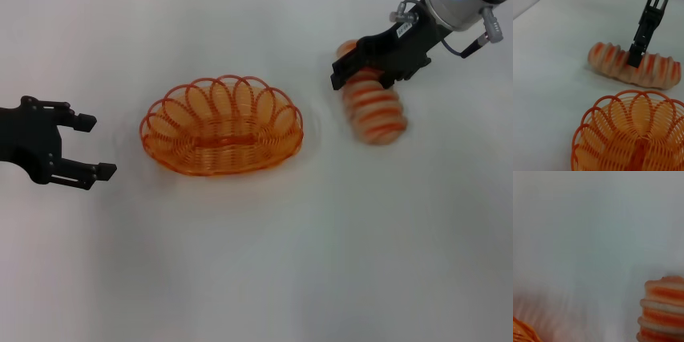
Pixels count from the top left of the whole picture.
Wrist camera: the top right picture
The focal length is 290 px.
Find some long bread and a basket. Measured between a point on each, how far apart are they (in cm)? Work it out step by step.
Long bread: pixel (657, 71), depth ~ 40.0 cm
Basket: pixel (600, 157), depth ~ 30.5 cm
Difference in the image plane ~ 13.3 cm
Depth difference = 40.0 - 30.5 = 9.5 cm
Distance = sqrt(difference in the image plane**2 + depth difference**2) = sqrt(13.3**2 + 9.5**2) = 16.3 cm
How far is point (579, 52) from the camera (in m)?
0.490
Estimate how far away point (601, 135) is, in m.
0.316
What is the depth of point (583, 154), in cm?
28.6
